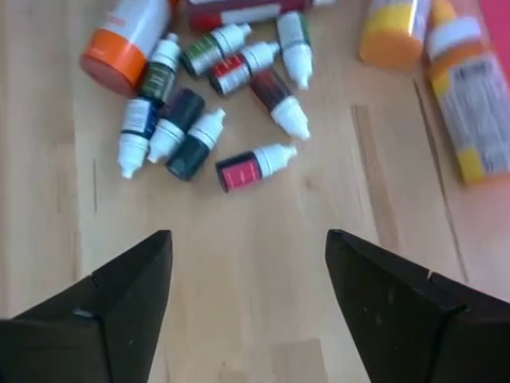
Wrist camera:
Zoomed in at the top of this image and scrolling down, which of the red bottle @ 206,16 or the dark food coloring bottle @ 185,163 comes into view first?
A. the red bottle
B. the dark food coloring bottle
A. the red bottle
If we want the red bottle @ 206,16 and the white cap @ 456,32 less likely to touch, which way should the red bottle @ 206,16 be nudged sideways in the picture, left or right?
A. left
B. right
A. left
If a robot told to pick up whichever of the red bottle @ 206,16 or the white cap @ 456,32 is on the right grabbed the wrong one, which did it grab?
A. the white cap
B. the red bottle
B. the red bottle
With a gradient filter shading the upper part of the frame, which of the dark food coloring bottle @ 185,163 or the red bottle @ 206,16 receives heavier shading?
A. the red bottle
B. the dark food coloring bottle
A. the red bottle
